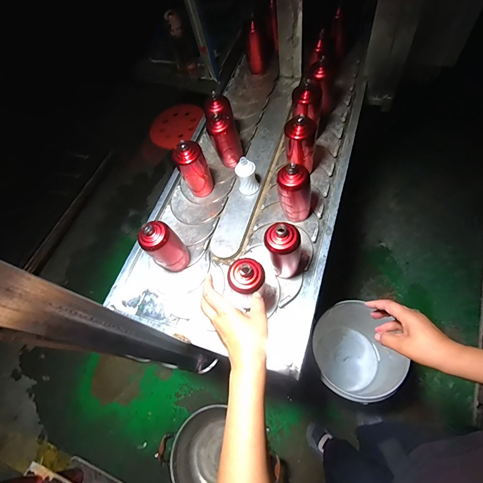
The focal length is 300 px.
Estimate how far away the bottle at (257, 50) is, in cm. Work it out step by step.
Edge pixels: (251, 19), (258, 75)
Physical size ≈ 21.4 cm
Size in pixels = √((258 - 251)² + (75 - 19)²) = 56 px
Distance from the camera = focal length · physical size / size in pixels = 300 · 21.4 / 56 = 114.6 cm
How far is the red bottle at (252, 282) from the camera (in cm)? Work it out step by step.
Edge pixels: (247, 257), (247, 310)
Physical size ≈ 12.4 cm
Size in pixels = 310 - 257 = 53 px
Distance from the camera = focal length · physical size / size in pixels = 300 · 12.4 / 53 = 70.2 cm
